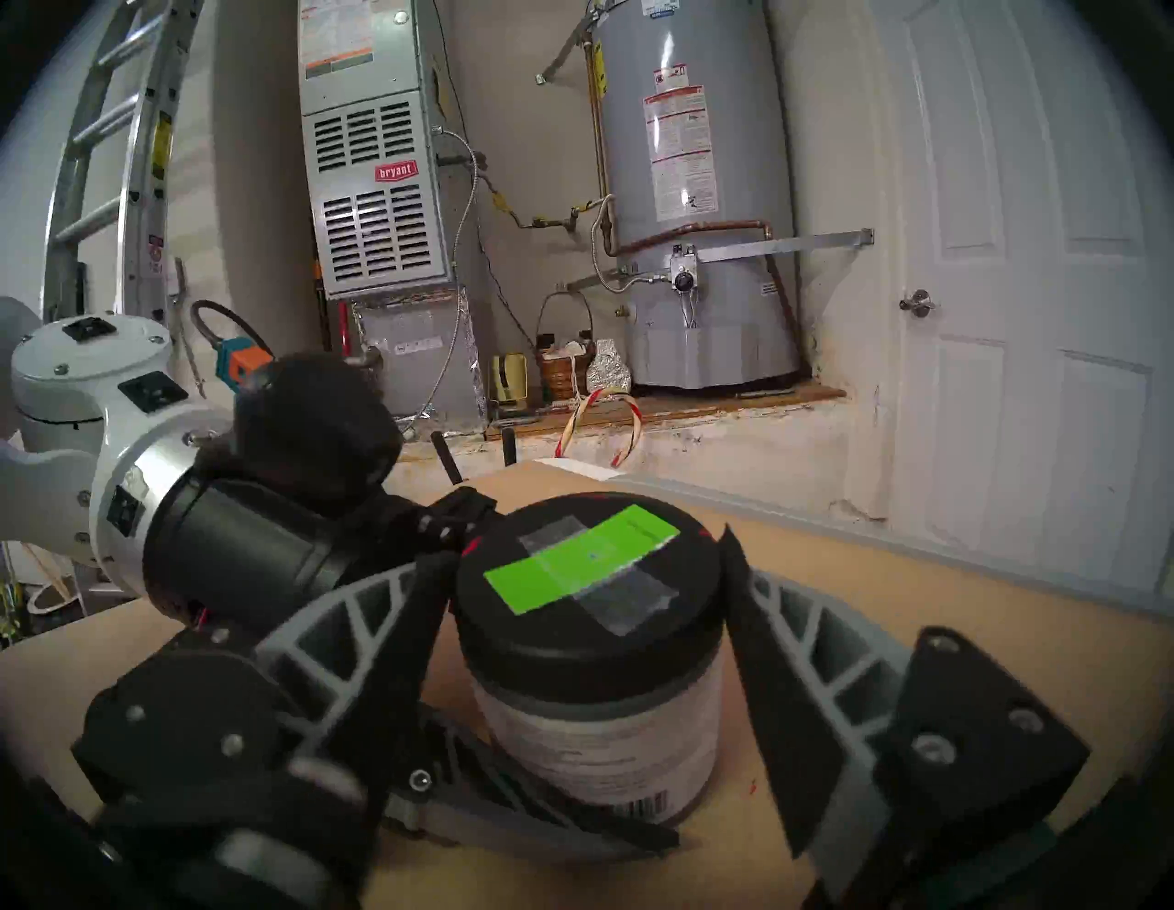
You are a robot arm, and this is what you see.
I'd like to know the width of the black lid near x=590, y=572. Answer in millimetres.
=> 59
